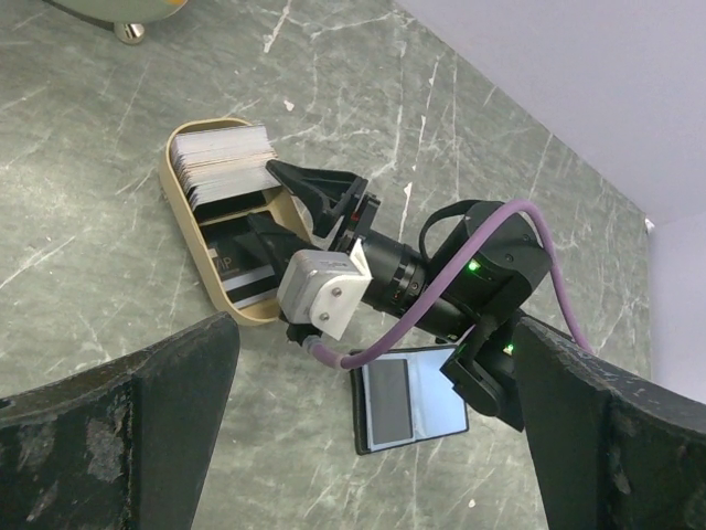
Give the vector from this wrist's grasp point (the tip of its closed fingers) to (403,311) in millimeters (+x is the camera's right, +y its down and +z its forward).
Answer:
(33, 18, 218)

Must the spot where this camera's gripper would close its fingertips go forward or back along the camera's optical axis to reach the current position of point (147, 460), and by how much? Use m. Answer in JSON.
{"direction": "back", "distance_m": 0.051}

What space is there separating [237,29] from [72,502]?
0.552 m

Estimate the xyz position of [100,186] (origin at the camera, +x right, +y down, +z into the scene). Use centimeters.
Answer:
(-21.3, -6.7, 42.1)

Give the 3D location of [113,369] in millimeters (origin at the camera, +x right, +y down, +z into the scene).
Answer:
(-49, 21, 102)

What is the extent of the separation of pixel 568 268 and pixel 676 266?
1.161 ft

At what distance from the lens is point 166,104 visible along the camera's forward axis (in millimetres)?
470

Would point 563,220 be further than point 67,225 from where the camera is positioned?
Yes

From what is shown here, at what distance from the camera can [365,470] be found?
484 mm

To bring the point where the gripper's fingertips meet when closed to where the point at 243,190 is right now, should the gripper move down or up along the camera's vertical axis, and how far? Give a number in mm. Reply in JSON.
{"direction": "up", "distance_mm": 83}

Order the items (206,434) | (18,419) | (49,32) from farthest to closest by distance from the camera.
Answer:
1. (49,32)
2. (206,434)
3. (18,419)

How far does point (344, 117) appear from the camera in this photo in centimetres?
58.6

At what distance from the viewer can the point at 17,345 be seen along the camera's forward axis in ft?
1.197

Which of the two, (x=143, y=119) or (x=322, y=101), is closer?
(x=143, y=119)

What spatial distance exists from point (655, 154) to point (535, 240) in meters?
0.688

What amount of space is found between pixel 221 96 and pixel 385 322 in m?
0.298

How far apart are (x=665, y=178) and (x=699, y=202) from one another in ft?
0.370

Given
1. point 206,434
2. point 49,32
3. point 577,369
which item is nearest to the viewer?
point 577,369

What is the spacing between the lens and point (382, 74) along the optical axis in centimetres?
64.0

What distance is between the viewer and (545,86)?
761mm

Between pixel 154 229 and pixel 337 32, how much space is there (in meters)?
0.355

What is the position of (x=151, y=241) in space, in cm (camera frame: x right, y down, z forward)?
(-17.5, -2.1, 43.2)

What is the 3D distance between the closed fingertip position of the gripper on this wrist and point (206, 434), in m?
0.056

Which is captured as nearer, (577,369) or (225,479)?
(577,369)

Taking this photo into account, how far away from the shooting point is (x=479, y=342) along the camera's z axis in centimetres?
33.6

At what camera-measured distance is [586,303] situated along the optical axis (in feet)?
2.528

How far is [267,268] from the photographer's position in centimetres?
47.2
